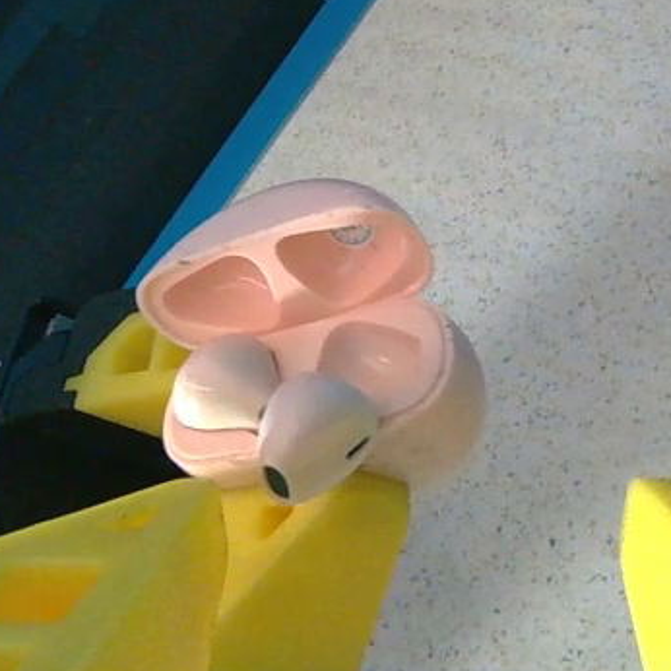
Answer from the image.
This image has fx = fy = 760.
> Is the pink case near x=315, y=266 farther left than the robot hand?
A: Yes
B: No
A
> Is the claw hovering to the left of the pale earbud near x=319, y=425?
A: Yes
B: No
B
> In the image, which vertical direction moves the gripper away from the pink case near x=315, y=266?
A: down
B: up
A
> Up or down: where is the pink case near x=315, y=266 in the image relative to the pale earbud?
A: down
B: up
B
